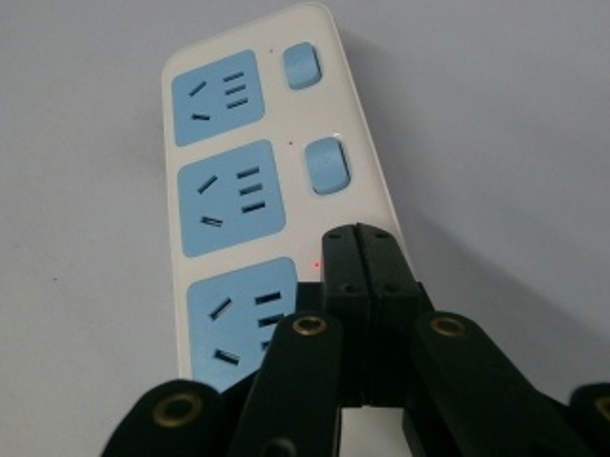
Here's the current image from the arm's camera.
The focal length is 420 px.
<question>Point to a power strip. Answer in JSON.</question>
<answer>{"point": [243, 179]}</answer>
